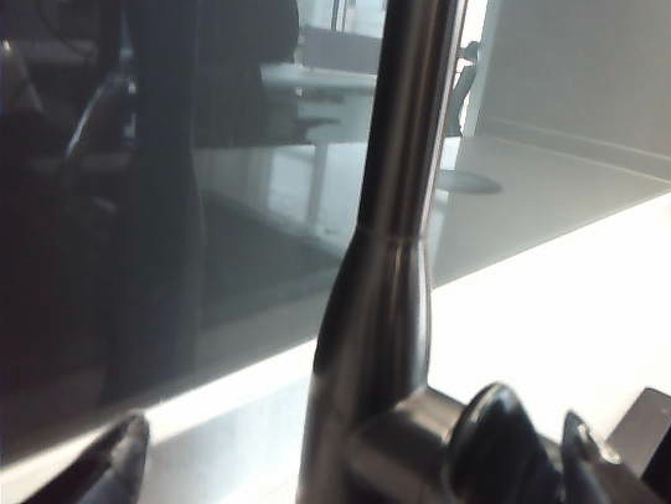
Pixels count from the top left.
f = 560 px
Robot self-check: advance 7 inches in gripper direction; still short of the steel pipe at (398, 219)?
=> nope
